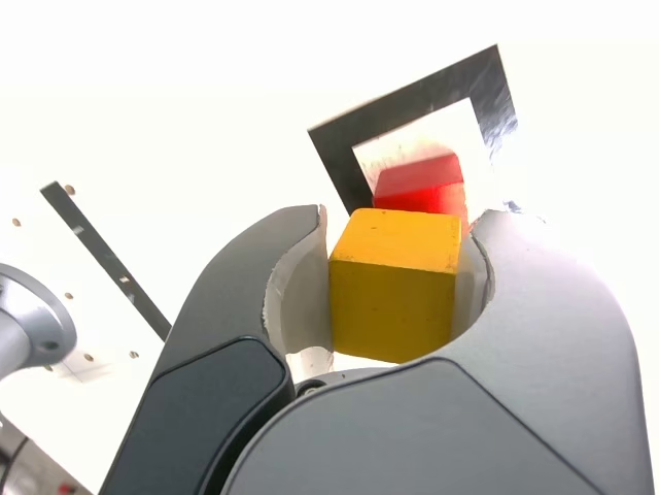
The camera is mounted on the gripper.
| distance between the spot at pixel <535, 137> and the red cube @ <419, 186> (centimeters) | 7 |
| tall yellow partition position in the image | no tall yellow partition in this image |
